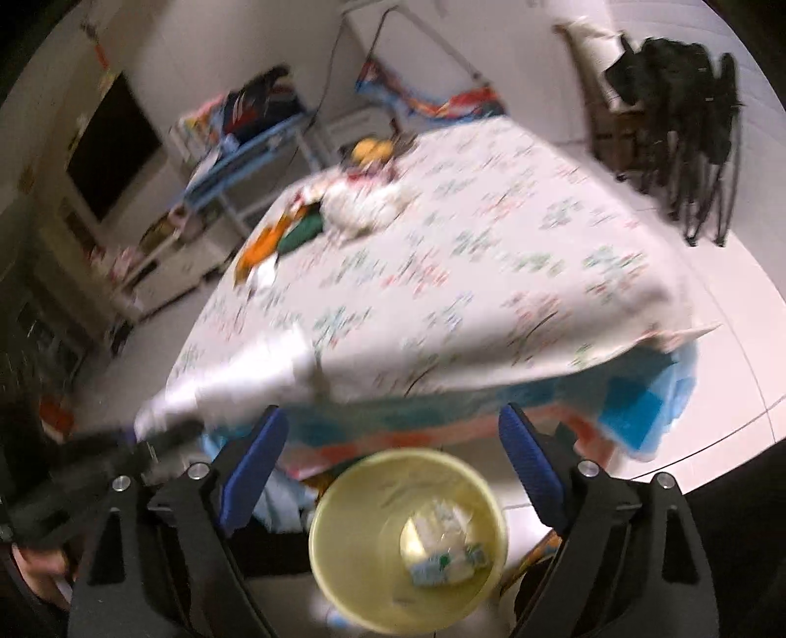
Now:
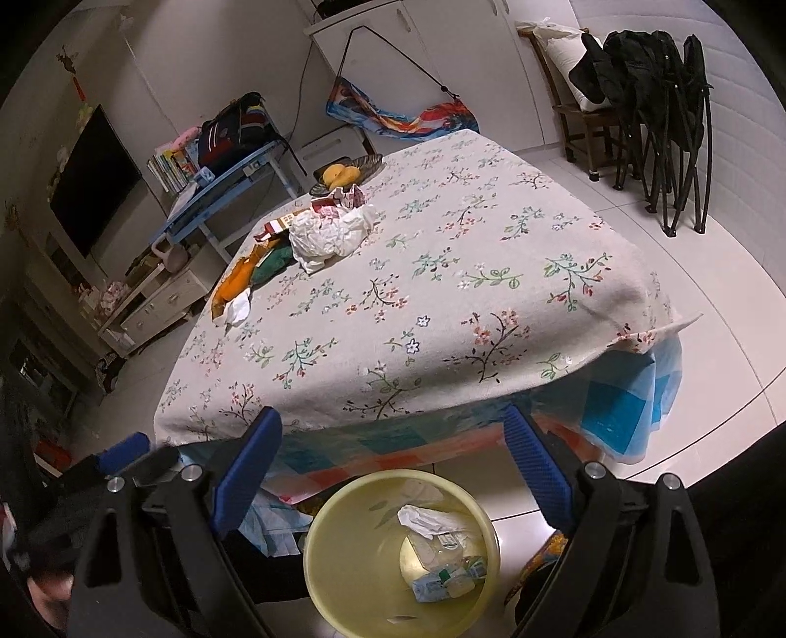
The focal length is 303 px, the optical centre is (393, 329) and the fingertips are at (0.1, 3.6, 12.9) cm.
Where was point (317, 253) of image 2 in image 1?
[350, 225]
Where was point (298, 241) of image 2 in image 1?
[331, 212]
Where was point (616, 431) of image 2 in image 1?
[632, 428]
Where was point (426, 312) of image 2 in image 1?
[466, 291]
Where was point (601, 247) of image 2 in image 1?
[636, 246]
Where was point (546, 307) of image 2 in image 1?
[583, 298]
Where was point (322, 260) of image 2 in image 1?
[354, 233]
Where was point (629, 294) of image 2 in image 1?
[659, 293]
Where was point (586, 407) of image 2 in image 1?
[606, 401]
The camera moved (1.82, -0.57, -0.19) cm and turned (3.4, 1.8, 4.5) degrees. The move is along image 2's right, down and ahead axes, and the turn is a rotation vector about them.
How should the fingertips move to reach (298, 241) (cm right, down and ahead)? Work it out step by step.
In image 1: (331, 212)
Lens distortion: too large to triangulate
Depth ≈ 30.4 cm
Right of the camera ≈ -10.2 cm
Down from the camera ≈ -9.5 cm
Offset = (right, down, depth) - fingertips = (-10.2, -9.5, 30.4) - (0.1, 3.6, 12.9) = (-10.3, -13.1, 17.5) cm
Between the fingers? no
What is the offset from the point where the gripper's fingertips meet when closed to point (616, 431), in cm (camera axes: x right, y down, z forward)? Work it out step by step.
In image 1: (632, 428)
Lens distortion: too large to triangulate
Depth ≈ 19.2 cm
Right of the camera ≈ 18.8 cm
Down from the camera ≈ 8.5 cm
Offset = (right, down, depth) - fingertips = (18.8, 8.5, 19.2) - (0.1, 3.6, 12.9) = (18.7, 4.9, 6.3) cm
Between the fingers? no
